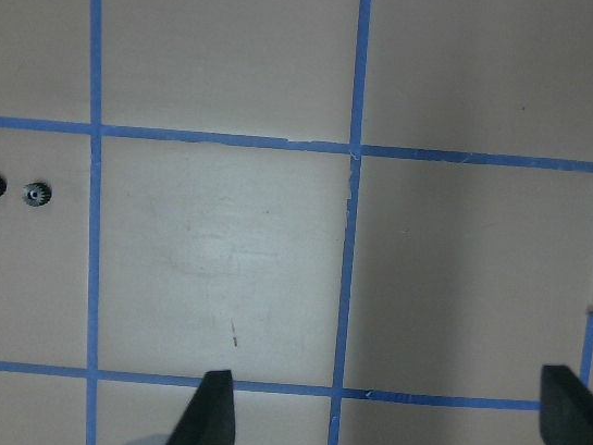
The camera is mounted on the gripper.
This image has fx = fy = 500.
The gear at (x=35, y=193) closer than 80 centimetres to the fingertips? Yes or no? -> yes
